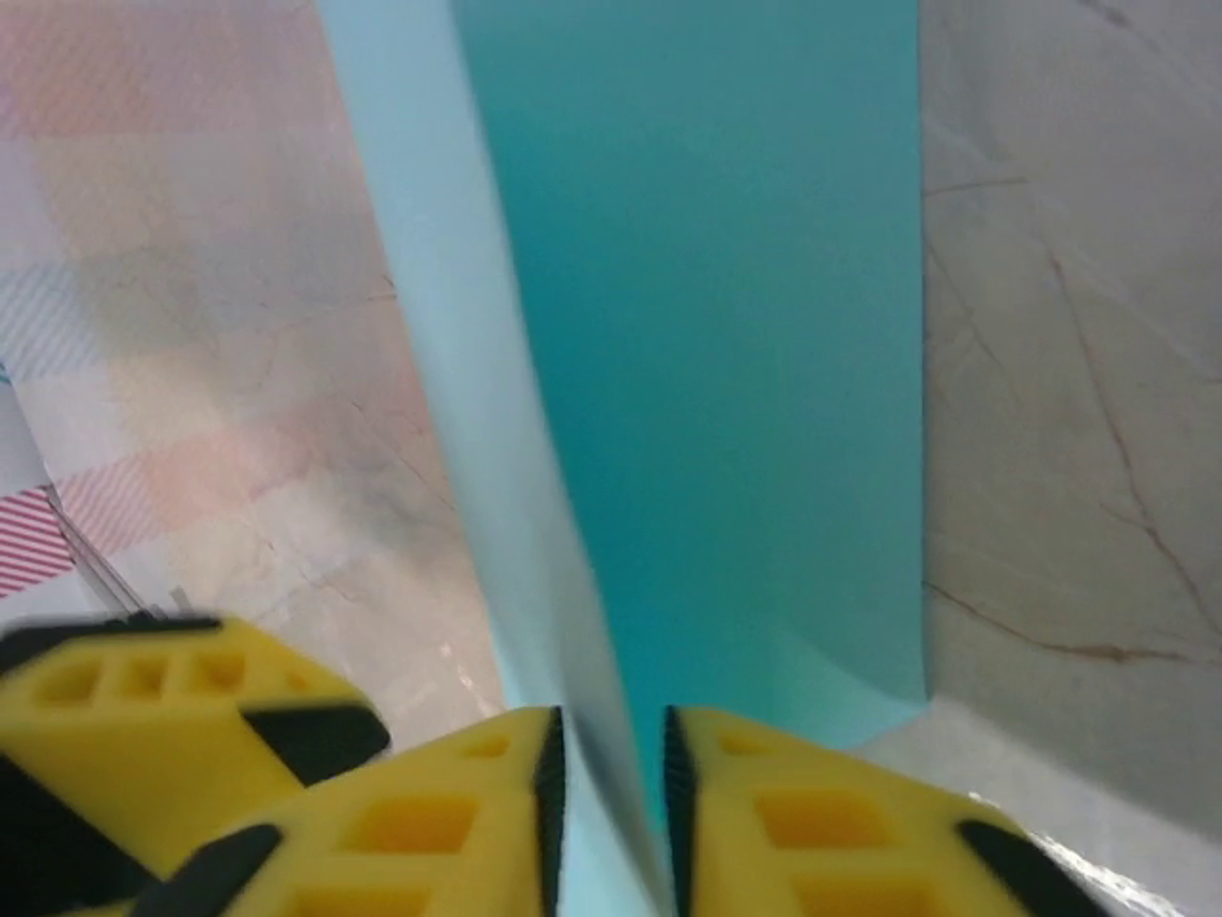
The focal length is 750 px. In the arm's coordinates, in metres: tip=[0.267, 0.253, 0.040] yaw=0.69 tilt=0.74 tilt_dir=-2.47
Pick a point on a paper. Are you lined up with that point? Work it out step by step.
Paper: pixel (726, 287)
Where the gripper would land if lowered straight down: (660, 704)
Gap right in the picture ~ 0.001 m
Gap up in the picture ~ 0.053 m
Picture right, in the arm's axes = (cos(yaw), sin(yaw)) = (cos(0.69), sin(0.69)) = (0.771, 0.637)
Picture up, in the arm's axes = (-sin(yaw), cos(yaw)) = (-0.637, 0.771)
Move = gap right * picture right + gap up * picture up = 0.001 * (0.771, 0.637) + 0.053 * (-0.637, 0.771) = (-0.033, 0.041) m
Target = tip + move = (0.267, 0.253) + (-0.033, 0.041) = (0.234, 0.294) m
Length of the move = sqrt((-0.033)**2 + 0.041**2) = 0.053 m
Lined up (within 0.02 m)? 0.053 >= 0.02, so no
